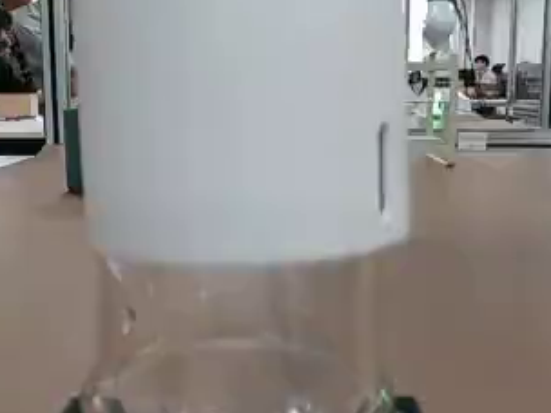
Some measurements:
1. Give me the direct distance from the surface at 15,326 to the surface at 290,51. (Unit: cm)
32.6
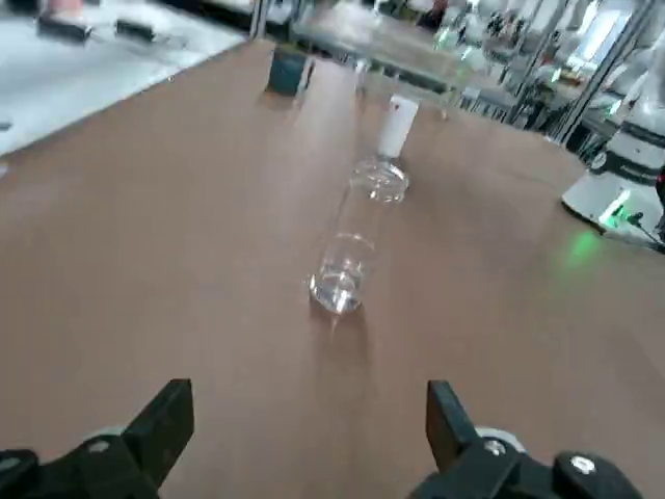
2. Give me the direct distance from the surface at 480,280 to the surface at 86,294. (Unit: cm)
48.4
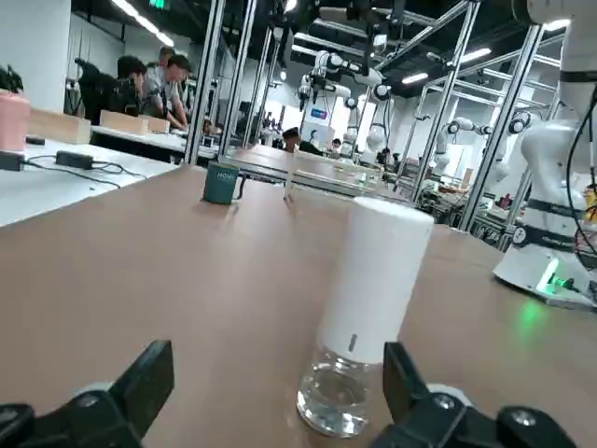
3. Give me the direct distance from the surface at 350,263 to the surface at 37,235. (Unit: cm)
48.1
